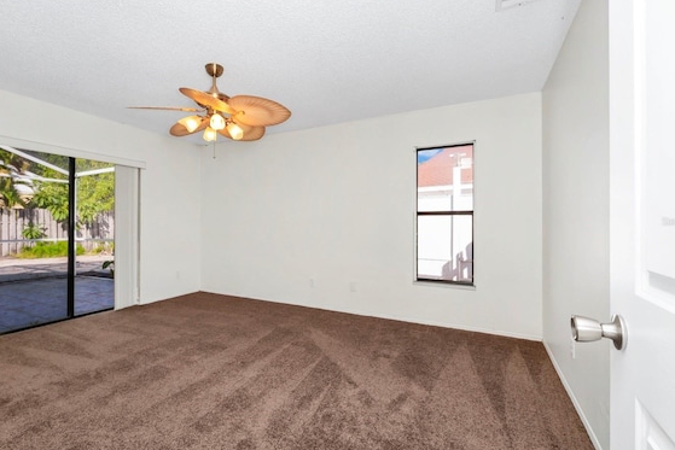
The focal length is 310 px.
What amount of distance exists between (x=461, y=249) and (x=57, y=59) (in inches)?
185

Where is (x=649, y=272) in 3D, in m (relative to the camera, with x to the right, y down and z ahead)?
(0.57, 0.09, 0.60)

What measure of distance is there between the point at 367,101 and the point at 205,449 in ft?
11.5

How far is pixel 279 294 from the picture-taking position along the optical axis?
4.88 meters

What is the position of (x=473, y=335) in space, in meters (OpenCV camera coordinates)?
(1.49, 1.22, 3.53)

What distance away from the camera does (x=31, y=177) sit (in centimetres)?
426

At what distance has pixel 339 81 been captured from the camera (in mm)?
3127

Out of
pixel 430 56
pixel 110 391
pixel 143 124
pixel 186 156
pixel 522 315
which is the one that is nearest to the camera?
pixel 110 391

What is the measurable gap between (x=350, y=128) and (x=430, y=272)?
2.24m

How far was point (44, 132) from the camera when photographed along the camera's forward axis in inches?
138

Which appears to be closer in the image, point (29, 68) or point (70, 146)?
point (29, 68)

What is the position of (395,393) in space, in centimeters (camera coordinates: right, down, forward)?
(42, 124, 232)

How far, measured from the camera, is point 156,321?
3851 millimetres

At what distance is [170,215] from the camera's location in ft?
16.6

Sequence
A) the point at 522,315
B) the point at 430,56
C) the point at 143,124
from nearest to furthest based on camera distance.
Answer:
the point at 430,56
the point at 522,315
the point at 143,124

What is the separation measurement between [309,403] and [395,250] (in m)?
2.33

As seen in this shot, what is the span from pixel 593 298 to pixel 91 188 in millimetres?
7124

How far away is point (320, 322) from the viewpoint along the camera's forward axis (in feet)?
12.8

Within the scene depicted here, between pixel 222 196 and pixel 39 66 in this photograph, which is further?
pixel 222 196

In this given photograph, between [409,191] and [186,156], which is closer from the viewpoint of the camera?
[409,191]

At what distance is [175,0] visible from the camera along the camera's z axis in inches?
76.3

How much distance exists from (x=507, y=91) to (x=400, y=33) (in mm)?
1705

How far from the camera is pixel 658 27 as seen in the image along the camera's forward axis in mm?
552
